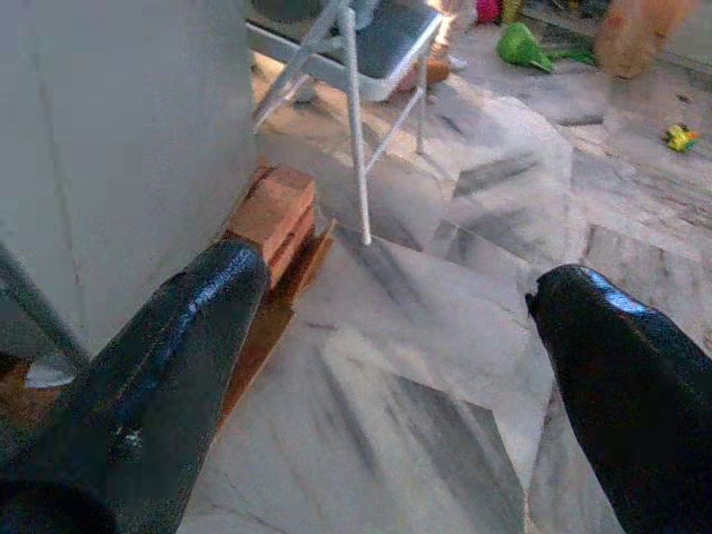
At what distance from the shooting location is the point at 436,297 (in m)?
1.017

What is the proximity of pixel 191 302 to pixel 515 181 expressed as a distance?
1.343 m

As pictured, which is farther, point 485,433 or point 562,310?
point 485,433

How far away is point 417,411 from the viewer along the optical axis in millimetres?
859

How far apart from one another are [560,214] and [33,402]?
1.224 m

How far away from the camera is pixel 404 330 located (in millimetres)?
956

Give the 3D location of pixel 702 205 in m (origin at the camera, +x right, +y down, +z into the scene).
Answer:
(1.050, -0.171, 1.361)

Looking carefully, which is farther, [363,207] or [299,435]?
[363,207]

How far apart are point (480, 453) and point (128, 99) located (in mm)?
781

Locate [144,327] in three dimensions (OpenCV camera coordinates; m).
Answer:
(-0.032, 0.010, 0.068)

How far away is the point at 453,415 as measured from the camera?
2.830 ft

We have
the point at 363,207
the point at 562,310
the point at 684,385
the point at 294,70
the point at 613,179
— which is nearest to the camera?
the point at 684,385

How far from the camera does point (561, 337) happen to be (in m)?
0.091

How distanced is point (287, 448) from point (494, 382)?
42.6 cm

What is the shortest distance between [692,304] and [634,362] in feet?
4.287

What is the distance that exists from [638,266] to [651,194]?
333 mm

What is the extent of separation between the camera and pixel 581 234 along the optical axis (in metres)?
1.208

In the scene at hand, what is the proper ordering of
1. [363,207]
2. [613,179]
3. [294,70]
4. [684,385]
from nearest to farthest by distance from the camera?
[684,385], [294,70], [363,207], [613,179]

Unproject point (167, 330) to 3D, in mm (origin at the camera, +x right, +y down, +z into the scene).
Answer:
(-28, 10, 67)

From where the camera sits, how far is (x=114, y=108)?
1.390 ft

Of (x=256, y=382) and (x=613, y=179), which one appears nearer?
(x=256, y=382)

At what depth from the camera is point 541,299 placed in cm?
10.0

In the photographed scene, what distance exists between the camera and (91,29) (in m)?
0.373
